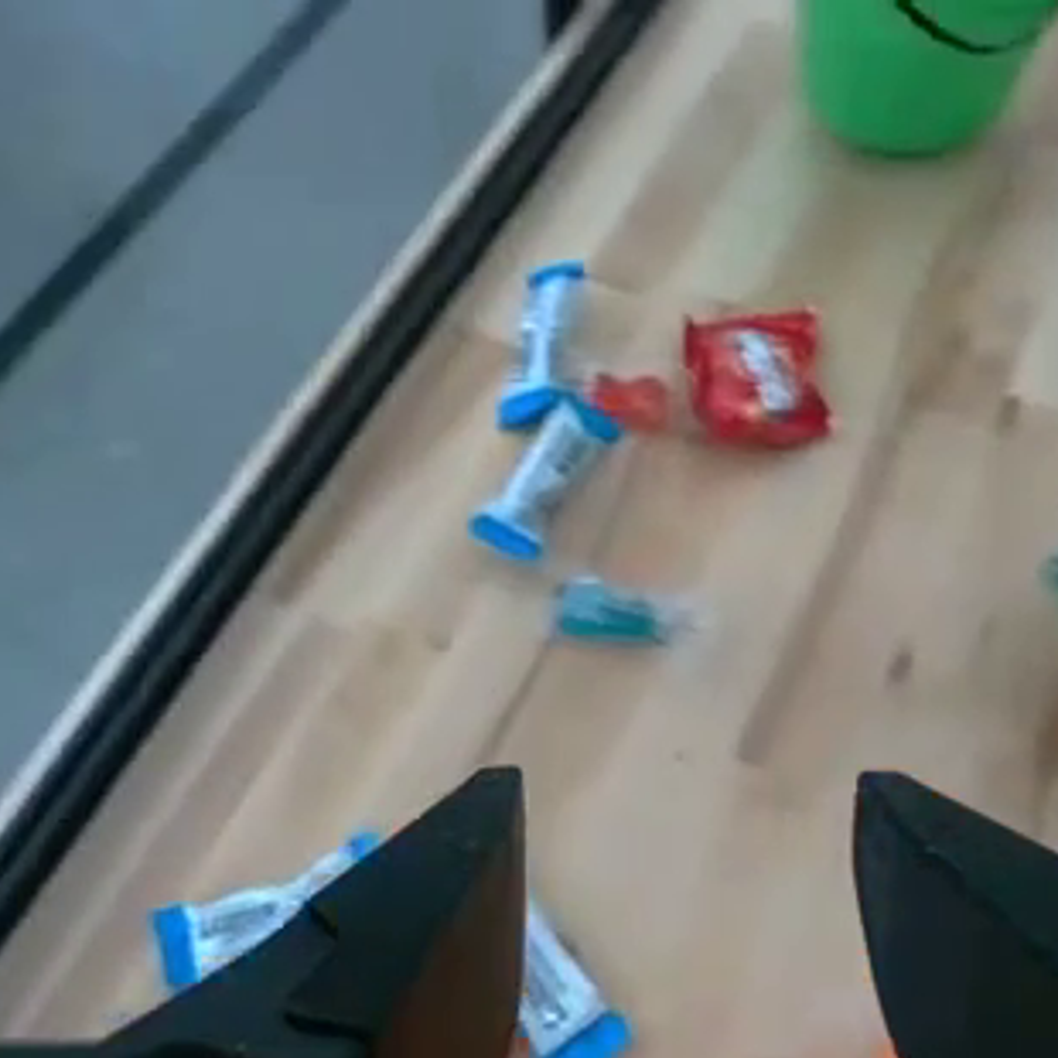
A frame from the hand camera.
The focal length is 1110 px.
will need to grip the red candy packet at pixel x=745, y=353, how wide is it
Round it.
6 cm

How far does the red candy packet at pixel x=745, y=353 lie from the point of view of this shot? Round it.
53 cm

